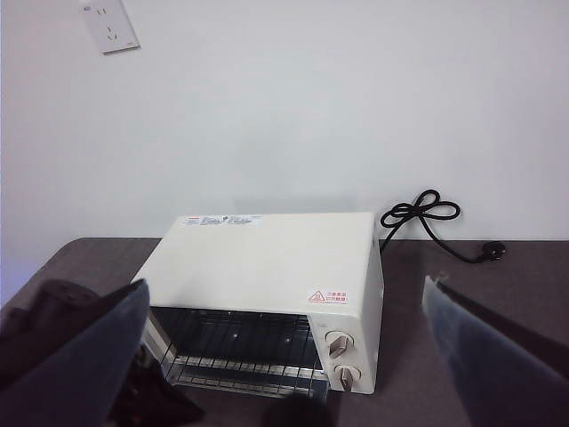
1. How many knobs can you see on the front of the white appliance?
Two knobs
2. Which lies at a shorter distance from the camera: the surface at x=173, y=84 or the surface at x=367, y=364?
the surface at x=367, y=364
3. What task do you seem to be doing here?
I seem to be reaching toward the white appliance, perhaps to work its knobs or its open front.
4. Give me the range from the camera to the oven at x=267, y=258. Use centimeters.
~58.9 cm
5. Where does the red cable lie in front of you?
The cable is black, not red; it lies behind and to the right of the white appliance.
6. Please identify which of the surface at x=246, y=287 and the surface at x=42, y=87 is nearest the camera.
the surface at x=246, y=287
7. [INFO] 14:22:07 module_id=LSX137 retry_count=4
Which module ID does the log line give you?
LSX137
8. Which of these is closer to the viewer: the surface at x=33, y=219 or the surface at x=261, y=265?
the surface at x=261, y=265
